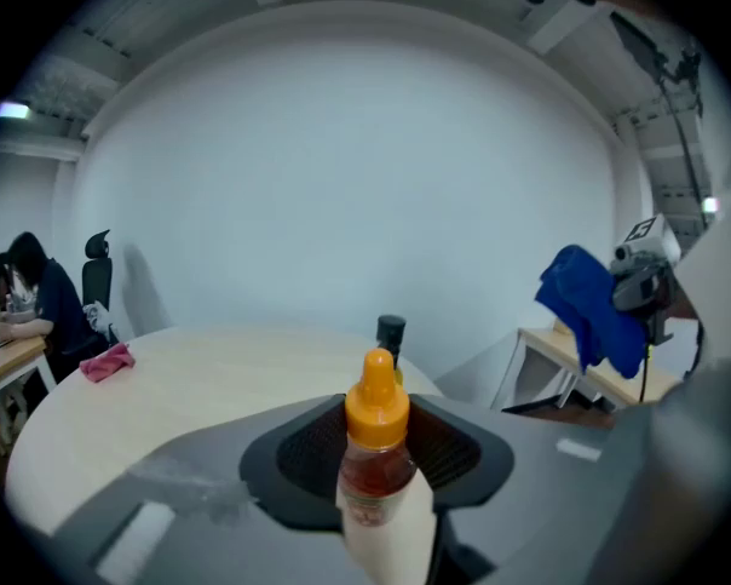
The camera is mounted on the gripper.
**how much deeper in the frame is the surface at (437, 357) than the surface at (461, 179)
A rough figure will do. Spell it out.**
twenty centimetres

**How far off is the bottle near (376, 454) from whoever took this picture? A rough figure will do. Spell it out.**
eight centimetres

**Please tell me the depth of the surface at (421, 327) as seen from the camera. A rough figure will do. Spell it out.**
eighty-one centimetres

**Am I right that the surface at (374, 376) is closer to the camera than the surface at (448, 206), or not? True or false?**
true

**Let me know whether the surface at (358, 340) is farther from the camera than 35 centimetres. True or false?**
true

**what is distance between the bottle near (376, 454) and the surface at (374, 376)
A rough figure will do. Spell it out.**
five centimetres

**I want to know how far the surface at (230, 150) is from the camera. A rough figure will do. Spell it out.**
sixty-one centimetres

